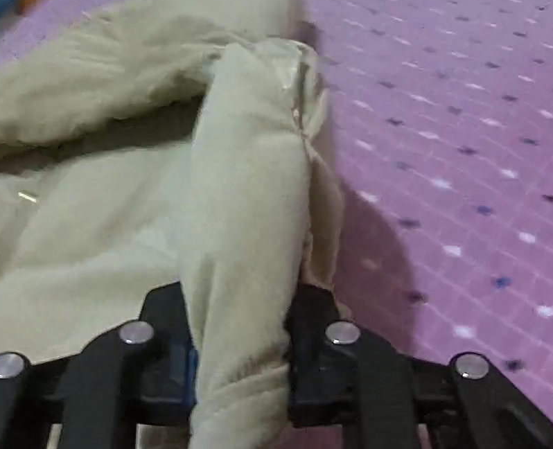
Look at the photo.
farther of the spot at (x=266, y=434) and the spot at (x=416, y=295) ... the spot at (x=416, y=295)
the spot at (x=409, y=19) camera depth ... 40.6 centimeters
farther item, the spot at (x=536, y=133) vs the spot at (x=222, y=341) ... the spot at (x=536, y=133)
